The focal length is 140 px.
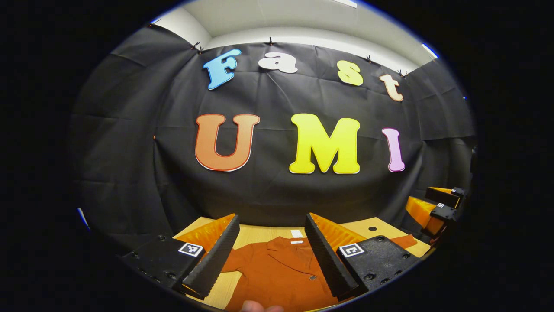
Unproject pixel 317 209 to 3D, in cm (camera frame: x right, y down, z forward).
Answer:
(20.4, 27.6, 62.1)

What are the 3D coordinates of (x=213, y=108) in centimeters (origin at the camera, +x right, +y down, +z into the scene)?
(-32.8, -30.7, 63.0)

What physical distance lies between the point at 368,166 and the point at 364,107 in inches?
14.20

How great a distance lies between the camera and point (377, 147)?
582 millimetres

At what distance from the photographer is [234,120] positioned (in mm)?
621

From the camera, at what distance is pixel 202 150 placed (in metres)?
0.606

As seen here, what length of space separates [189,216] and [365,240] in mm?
879

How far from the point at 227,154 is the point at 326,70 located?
77.0 cm

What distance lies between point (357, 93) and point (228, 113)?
28.38 inches

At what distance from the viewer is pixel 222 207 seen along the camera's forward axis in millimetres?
635

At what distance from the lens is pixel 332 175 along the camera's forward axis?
591mm

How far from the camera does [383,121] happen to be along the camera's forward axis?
58.5 centimetres

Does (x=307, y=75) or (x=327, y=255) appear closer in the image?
(x=327, y=255)

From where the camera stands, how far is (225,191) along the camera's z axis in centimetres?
60.6

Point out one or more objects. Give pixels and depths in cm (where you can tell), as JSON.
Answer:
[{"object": "white tag", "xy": [297, 234], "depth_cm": 59.4}, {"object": "rust-orange garment", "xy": [281, 268]}, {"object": "tabletop", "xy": [259, 234], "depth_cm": 58.9}]

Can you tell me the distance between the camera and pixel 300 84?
2.007 ft
